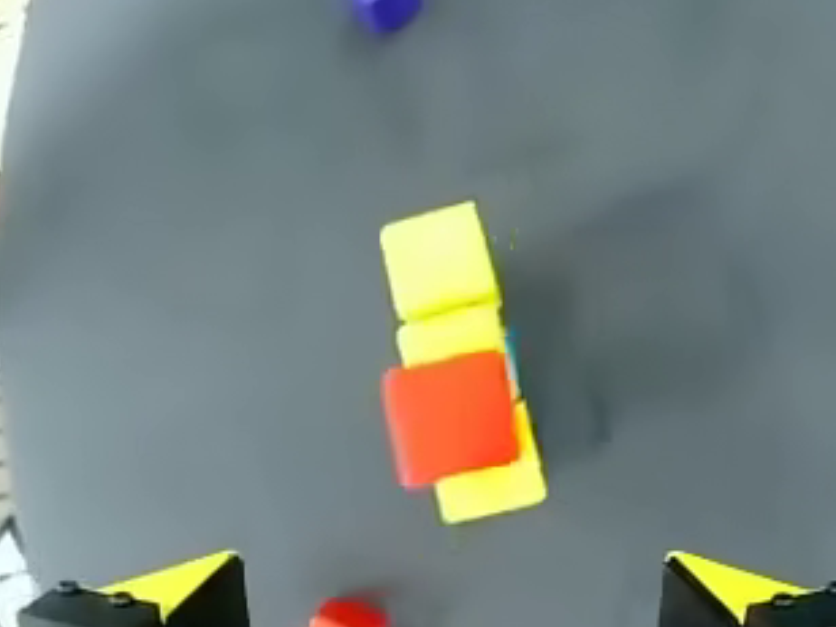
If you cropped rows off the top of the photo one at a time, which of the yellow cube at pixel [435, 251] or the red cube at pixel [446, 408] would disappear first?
the yellow cube
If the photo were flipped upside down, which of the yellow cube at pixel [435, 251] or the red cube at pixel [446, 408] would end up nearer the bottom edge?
the yellow cube
